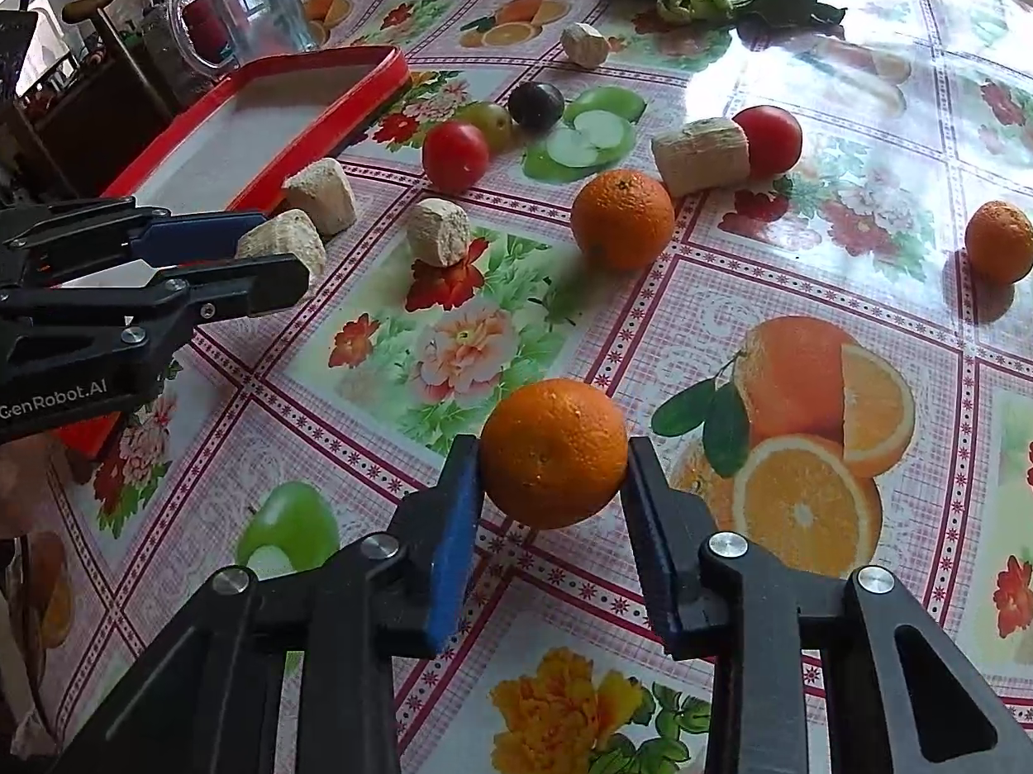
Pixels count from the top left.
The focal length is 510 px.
the orange width: 3.2 centimeters
camera-to-orange distance: 10.2 centimeters
